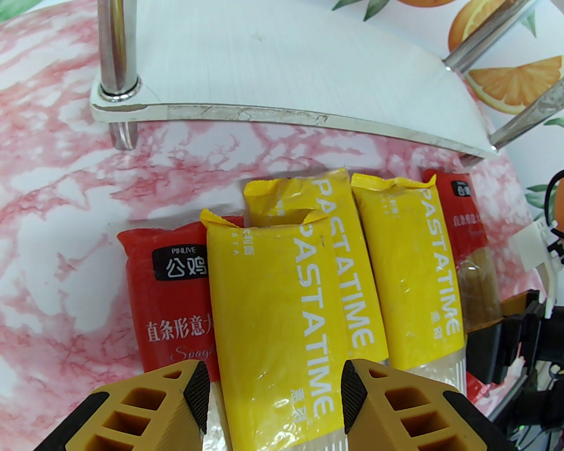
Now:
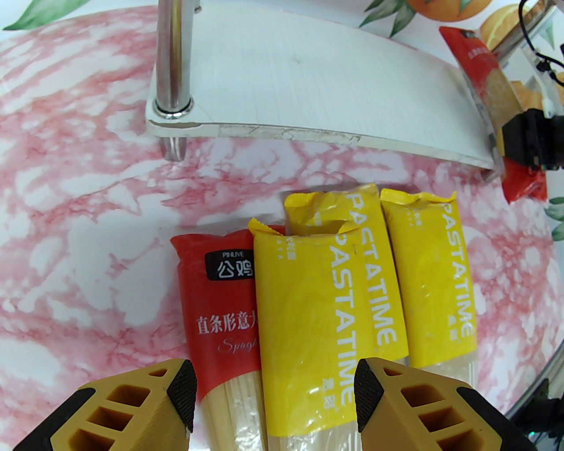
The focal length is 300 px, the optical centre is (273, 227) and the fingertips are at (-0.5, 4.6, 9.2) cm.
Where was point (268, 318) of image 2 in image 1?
[225, 322]
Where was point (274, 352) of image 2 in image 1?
[234, 361]
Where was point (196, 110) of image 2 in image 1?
[143, 91]
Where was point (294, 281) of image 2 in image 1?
[252, 279]
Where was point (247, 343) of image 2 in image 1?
[203, 351]
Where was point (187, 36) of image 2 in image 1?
[130, 7]
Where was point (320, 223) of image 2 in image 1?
[283, 212]
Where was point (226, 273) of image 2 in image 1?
[176, 272]
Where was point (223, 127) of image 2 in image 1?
[172, 108]
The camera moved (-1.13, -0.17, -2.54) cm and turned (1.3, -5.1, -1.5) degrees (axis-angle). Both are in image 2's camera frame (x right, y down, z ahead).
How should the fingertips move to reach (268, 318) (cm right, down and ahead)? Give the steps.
Match in image 1: (225, 322)
Lens distortion: too large to triangulate
Depth by eye: about 18.5 cm
Right of the camera: about -0.4 cm
Down from the camera: about 5.8 cm
From the fingertips = (right, down, depth) - fingertips = (-0.4, 5.8, 18.5) - (-0.5, 4.6, 9.2) = (0.1, 1.2, 9.3) cm
If I closed now, would that point be between the fingertips? no
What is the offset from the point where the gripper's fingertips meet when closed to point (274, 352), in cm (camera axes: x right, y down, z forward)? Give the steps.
Match in image 1: (234, 361)
Lens distortion: too large to triangulate
Depth by eye: about 17.7 cm
Right of the camera: about 0.1 cm
Down from the camera: about 7.9 cm
From the fingertips = (right, down, depth) - fingertips = (0.1, 7.9, 17.7) - (-0.5, 4.6, 9.2) = (0.6, 3.3, 8.5) cm
If I closed now, would that point be between the fingertips? no
